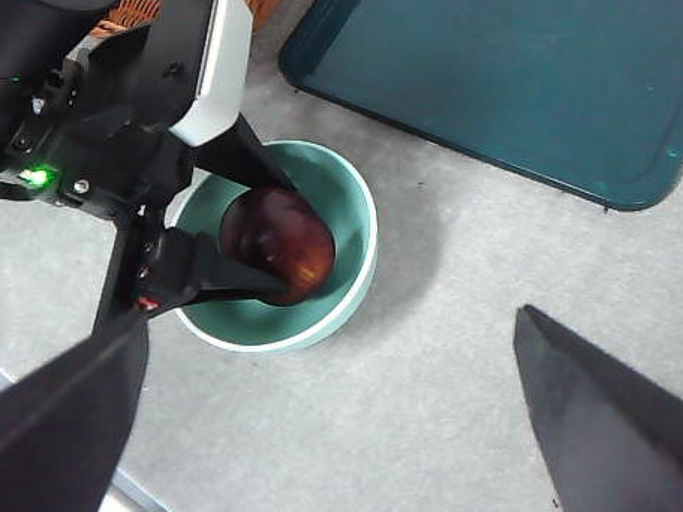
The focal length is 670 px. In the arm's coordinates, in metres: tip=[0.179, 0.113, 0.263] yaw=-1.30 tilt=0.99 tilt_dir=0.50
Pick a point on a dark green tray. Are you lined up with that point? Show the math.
Dark green tray: at (563, 65)
Spot straight below the gripper: (500, 500)
Error right in the picture ≈ 0.072 m
Error up in the picture ≈ 0.235 m
Picture right, in the arm's axes = (cos(yaw), sin(yaw)) = (cos(-1.30), sin(-1.30)) = (0.267, -0.964)
Picture up, in the arm's axes = (-sin(yaw), cos(yaw)) = (0.964, 0.267)
Move = error right · picture right + error up · picture up = 0.072 · (0.267, -0.964) + 0.235 · (0.964, 0.267) = (0.246, -0.007) m
Goal = tip + move = (0.179, 0.113) + (0.246, -0.007) = (0.425, 0.106) m
Distance to move = √(0.246² + (-0.007)²) = 0.246 m
Lined up (within 0.02 m)? 0.246 ≥ 0.02, so no
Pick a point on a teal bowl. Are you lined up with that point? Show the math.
Teal bowl: at (261, 327)
Spot straight below the gripper: (500, 500)
Error right in the picture ≈ -0.107 m
Error up in the picture ≈ 0.079 m
Picture right, in the arm's axes = (cos(yaw), sin(yaw)) = (cos(-1.30), sin(-1.30)) = (0.267, -0.964)
Picture up, in the arm's axes = (-sin(yaw), cos(yaw)) = (0.964, 0.267)
Move = error right · picture right + error up · picture up = -0.107 · (0.267, -0.964) + 0.079 · (0.964, 0.267) = (0.048, 0.124) m
Goal = tip + move = (0.179, 0.113) + (0.048, 0.124) = (0.227, 0.237) m
Distance to move = √(0.048² + 0.124²) = 0.133 m
Lined up (within 0.02 m)? 0.133 ≥ 0.02, so no
